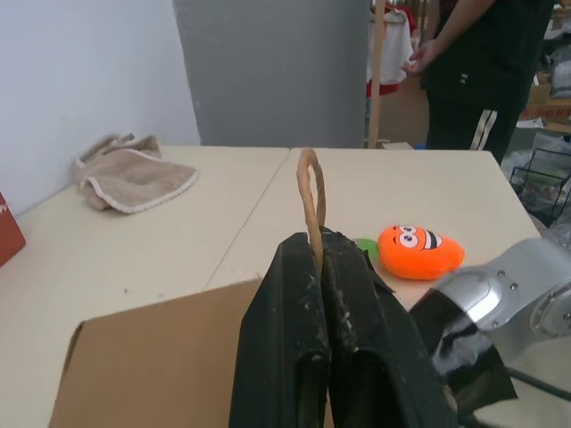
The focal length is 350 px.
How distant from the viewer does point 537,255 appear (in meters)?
0.244

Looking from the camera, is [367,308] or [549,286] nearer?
[367,308]

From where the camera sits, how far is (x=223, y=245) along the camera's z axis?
1.687 ft

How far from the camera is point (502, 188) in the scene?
1.884ft

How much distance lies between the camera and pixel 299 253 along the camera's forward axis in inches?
2.96

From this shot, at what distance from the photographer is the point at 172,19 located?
1.019 meters

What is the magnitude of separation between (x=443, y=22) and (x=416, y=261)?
95.2 centimetres

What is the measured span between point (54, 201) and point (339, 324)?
0.790 meters

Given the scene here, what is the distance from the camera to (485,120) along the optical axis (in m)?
1.089

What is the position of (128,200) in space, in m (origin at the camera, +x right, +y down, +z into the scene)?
(-0.282, -0.027, 0.646)

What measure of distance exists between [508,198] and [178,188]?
1.839 ft

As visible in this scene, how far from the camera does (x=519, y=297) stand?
23.2 cm

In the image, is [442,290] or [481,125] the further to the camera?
[481,125]

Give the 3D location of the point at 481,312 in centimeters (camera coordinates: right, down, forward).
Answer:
(12.8, 6.4, 23.2)

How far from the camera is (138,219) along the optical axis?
60.7 cm

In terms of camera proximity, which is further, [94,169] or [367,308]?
[94,169]

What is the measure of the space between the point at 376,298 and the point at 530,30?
1.186 metres
